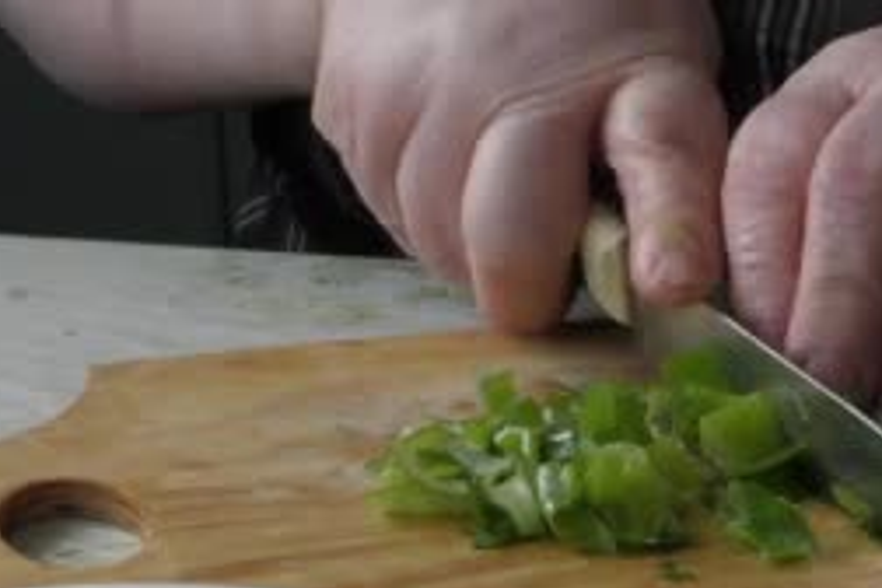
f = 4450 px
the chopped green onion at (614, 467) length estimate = 123mm
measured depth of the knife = 1153mm
